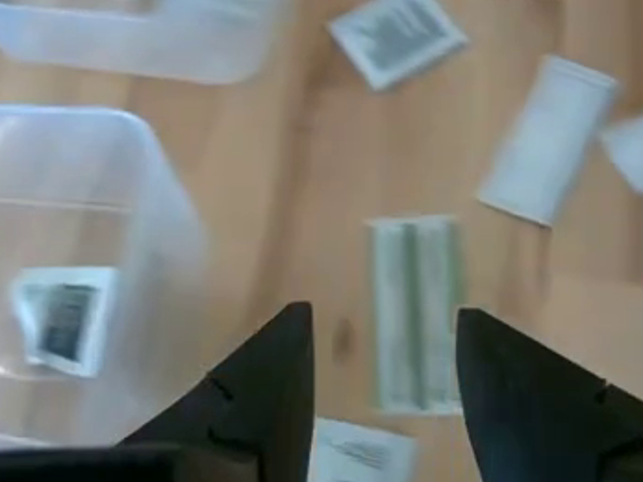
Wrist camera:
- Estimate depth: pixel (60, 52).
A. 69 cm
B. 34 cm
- B.
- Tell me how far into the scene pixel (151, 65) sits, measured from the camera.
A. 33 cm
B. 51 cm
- A.
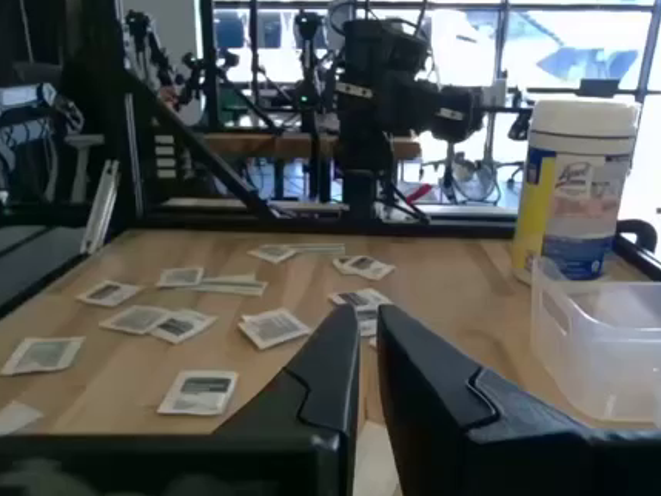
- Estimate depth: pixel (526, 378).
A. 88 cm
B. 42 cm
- B.
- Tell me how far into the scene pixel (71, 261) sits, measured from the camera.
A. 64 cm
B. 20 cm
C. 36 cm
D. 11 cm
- A.
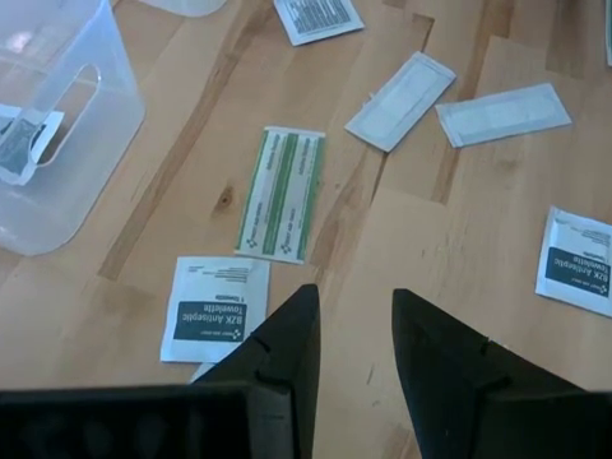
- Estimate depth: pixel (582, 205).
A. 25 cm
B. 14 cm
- A.
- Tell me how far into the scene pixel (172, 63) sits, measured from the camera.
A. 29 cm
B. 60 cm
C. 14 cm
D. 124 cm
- A.
